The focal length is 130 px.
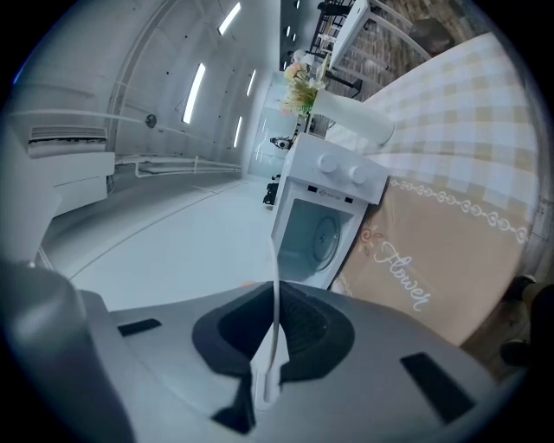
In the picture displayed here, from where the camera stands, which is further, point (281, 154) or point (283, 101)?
point (281, 154)

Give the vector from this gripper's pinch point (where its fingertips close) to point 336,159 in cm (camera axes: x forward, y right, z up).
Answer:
(13.1, 12.7, 17.5)

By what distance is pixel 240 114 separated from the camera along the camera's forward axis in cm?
421.1

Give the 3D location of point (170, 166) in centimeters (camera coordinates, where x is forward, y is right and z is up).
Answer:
(167.1, -171.4, 85.8)

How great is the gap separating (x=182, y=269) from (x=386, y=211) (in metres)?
1.040

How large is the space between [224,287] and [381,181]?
86.5 centimetres

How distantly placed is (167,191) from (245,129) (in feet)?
13.326

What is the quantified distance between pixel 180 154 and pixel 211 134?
1.617 m

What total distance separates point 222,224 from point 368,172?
1.424 metres

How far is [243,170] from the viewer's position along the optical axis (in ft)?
16.853

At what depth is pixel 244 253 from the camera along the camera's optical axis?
3.468 ft

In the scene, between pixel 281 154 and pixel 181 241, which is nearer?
pixel 181 241

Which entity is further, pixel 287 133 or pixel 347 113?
pixel 287 133

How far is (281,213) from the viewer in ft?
1.041

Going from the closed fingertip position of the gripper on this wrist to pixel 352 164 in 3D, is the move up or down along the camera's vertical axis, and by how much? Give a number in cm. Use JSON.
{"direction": "up", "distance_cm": 17.3}

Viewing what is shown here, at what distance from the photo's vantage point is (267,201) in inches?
90.65

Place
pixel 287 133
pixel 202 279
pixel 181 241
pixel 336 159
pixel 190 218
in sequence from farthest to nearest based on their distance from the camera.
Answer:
pixel 287 133, pixel 190 218, pixel 181 241, pixel 202 279, pixel 336 159

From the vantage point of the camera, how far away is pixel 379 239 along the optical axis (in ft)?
0.899

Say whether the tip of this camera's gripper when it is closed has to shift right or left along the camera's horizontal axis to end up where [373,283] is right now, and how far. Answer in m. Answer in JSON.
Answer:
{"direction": "right", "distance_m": 0.239}

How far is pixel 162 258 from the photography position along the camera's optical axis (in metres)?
0.715

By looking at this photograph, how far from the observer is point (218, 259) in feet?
2.953

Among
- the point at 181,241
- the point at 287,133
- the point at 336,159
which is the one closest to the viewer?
the point at 336,159

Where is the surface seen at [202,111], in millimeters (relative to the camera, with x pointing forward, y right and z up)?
(2788, -2134, 3113)

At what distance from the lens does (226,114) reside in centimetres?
400.3

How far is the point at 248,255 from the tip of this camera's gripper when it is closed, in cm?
98.7

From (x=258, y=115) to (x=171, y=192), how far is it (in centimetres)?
443.9

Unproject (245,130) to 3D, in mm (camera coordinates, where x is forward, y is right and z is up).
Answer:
(4486, -1233, 3534)
